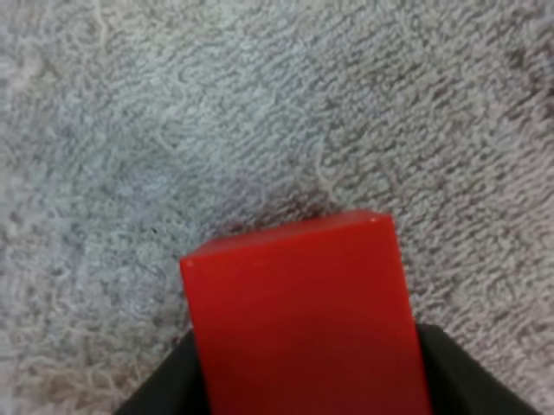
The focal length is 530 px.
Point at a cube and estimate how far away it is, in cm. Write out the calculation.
Location: (303, 321)
Edges: (198, 351), (410, 309)
Apparent size = √((410 − 198)² + (351 − 309)²) = 216 px
Physical size ≈ 3.8 cm
Distance = focal length × physical size ÷ apparent size = 530 × 3.8 ÷ 216 = 9.3 cm
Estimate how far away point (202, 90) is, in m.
0.122
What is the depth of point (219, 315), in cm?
9.2
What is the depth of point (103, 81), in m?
0.121
